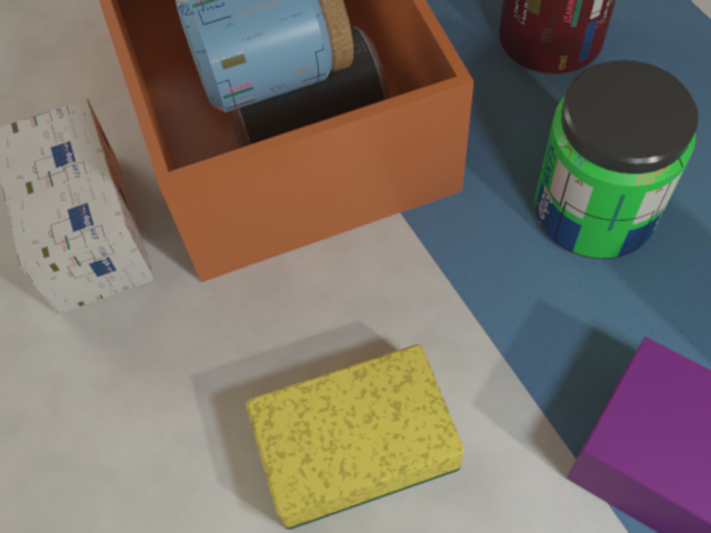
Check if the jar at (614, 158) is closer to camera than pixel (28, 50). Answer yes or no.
yes
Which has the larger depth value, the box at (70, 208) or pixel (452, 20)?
pixel (452, 20)
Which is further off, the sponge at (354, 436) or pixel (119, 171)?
pixel (119, 171)
